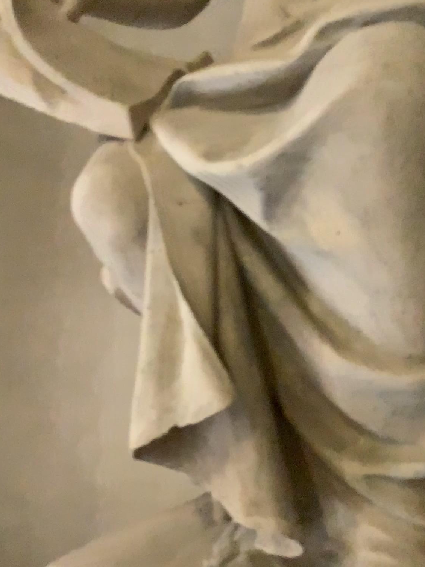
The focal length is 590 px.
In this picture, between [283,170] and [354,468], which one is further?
[354,468]

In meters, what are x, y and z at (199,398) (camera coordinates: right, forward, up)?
(-0.03, 1.13, -0.22)

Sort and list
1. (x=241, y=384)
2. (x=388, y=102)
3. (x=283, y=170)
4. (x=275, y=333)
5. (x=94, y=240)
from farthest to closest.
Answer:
(x=94, y=240) → (x=275, y=333) → (x=241, y=384) → (x=283, y=170) → (x=388, y=102)

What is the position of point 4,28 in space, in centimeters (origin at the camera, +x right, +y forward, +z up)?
(-50, 145, 61)

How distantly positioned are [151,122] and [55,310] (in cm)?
136

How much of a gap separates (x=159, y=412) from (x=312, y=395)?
0.34 metres

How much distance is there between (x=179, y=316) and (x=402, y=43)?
0.64m

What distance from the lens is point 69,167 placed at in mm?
2669

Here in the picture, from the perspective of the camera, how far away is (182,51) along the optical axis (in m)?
2.43

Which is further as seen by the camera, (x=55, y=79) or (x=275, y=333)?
(x=55, y=79)

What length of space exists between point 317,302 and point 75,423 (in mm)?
1606

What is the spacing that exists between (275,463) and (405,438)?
10.6 inches

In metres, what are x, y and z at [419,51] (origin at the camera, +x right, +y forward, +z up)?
(0.35, 1.02, 0.40)

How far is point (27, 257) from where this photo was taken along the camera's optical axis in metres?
2.51

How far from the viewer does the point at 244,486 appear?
1.16 meters

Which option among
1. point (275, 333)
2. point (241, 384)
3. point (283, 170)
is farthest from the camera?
point (275, 333)

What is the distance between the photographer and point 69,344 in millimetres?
2504

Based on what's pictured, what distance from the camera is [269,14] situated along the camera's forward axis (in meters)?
1.74

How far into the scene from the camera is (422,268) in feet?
3.38

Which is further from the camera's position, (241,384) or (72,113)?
(72,113)

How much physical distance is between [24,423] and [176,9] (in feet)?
5.49

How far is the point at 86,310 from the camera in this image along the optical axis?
254 cm

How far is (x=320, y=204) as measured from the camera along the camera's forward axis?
1.03 metres
